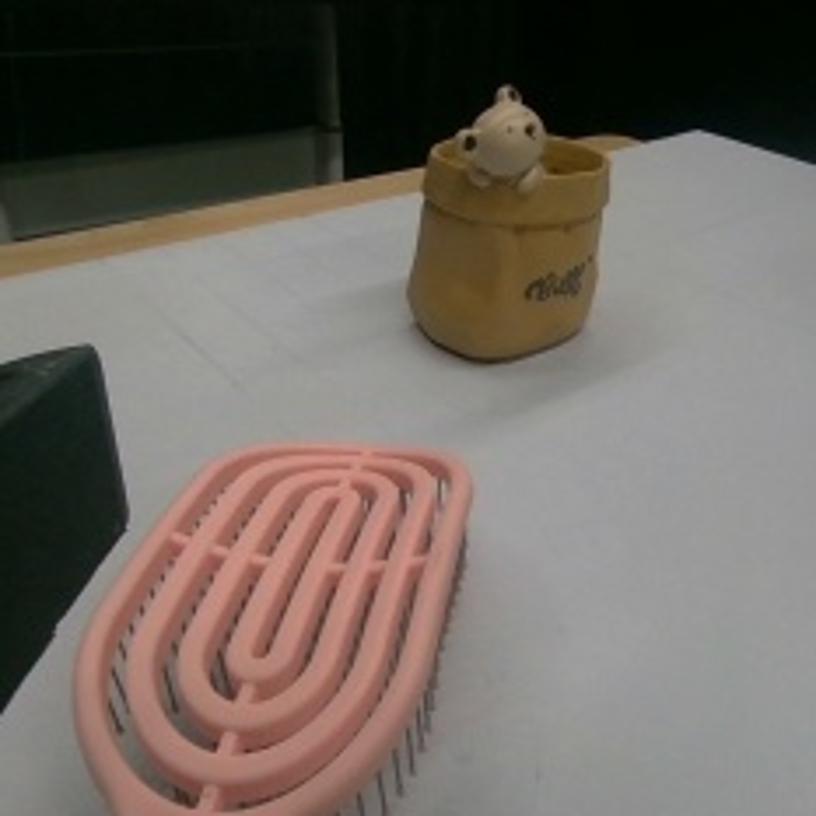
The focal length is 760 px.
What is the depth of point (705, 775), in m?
0.172
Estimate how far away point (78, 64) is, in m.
1.491
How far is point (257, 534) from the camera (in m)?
0.182
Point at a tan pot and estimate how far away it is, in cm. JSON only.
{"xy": [502, 285], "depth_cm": 30.0}
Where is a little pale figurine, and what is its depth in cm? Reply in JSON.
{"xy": [502, 145], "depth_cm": 26.8}
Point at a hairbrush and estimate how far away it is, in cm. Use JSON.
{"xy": [271, 621], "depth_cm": 16.4}
